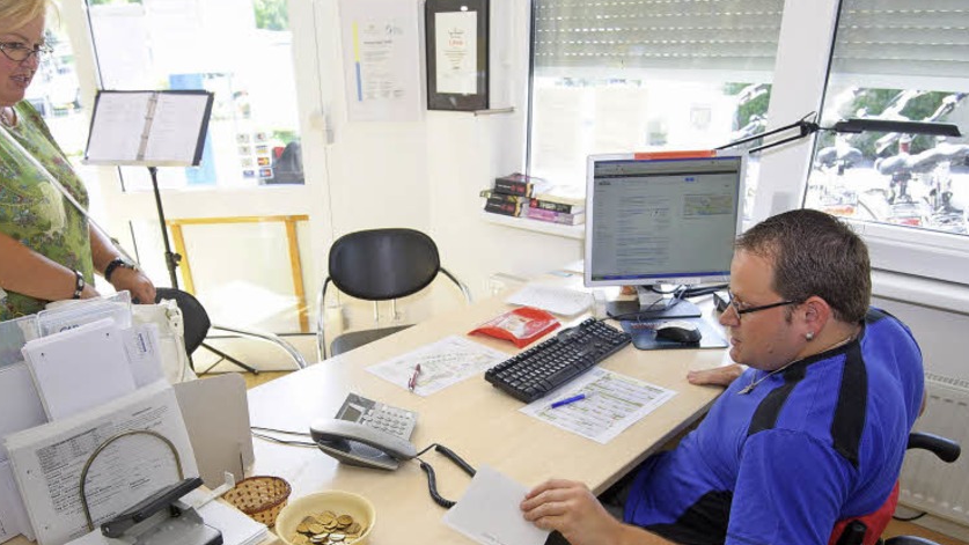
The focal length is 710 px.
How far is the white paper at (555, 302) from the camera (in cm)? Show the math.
Edge pixels: (518, 290), (590, 308)
Actual span ≈ 23.3 cm
Span in pixels = √((590 − 518)² + (308 − 290)²) = 74 px
Distance = focal length × actual span / span in pixels = 710 × 23.3 / 74 = 223.6 cm
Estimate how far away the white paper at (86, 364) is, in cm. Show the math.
Edge pixels: (34, 384), (128, 355)
Actual span ≈ 13.1 cm
Span in pixels = √((128 − 34)² + (384 − 355)²) = 98 px
Distance = focal length × actual span / span in pixels = 710 × 13.1 / 98 = 94.9 cm
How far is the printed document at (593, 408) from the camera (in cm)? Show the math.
Edge pixels: (521, 411), (674, 392)
Actual span ≈ 35.3 cm
Span in pixels = √((674 − 521)² + (411 − 392)²) = 154 px
Distance = focal length × actual span / span in pixels = 710 × 35.3 / 154 = 162.7 cm
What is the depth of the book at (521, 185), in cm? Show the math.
Edge pixels: (495, 178), (545, 186)
Actual span ≈ 21.3 cm
Span in pixels = √((545 − 495)² + (186 − 178)²) = 51 px
Distance = focal length × actual span / span in pixels = 710 × 21.3 / 51 = 296.5 cm
